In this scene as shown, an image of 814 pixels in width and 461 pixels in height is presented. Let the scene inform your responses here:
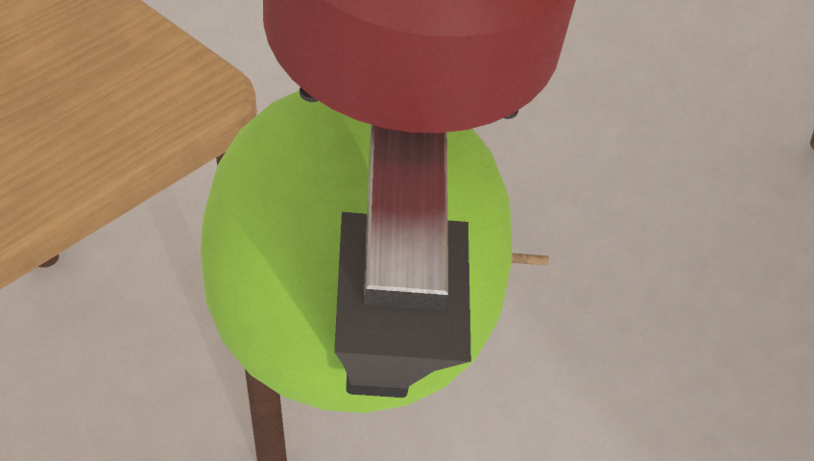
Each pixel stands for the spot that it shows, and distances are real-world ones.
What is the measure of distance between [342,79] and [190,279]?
3.992ft

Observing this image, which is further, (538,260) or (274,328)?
(538,260)

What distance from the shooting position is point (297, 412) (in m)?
1.32

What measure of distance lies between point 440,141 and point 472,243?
1.90 inches

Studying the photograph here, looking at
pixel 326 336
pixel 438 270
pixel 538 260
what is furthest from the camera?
pixel 538 260

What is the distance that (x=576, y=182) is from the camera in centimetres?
154.8

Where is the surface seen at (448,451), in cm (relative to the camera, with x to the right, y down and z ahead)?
(4.0, 21.3, 128.9)

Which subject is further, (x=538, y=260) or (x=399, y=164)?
(x=538, y=260)

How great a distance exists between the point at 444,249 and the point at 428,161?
0.068 ft

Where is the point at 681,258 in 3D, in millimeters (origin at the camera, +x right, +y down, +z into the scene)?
(300, 31, 1466)

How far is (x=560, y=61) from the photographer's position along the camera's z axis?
1.70 meters

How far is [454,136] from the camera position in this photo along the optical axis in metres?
0.31

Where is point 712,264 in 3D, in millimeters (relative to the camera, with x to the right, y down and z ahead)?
(333, 37, 1460)

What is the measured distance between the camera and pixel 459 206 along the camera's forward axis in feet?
0.99

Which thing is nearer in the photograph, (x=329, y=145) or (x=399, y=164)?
(x=399, y=164)

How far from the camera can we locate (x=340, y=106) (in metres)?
0.25

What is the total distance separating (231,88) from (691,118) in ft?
2.70

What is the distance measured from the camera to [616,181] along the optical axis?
155.0 centimetres

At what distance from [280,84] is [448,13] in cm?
145.1

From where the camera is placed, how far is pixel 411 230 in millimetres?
246

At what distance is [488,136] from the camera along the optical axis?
5.256 ft

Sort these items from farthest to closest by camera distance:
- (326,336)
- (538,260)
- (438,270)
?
(538,260), (326,336), (438,270)
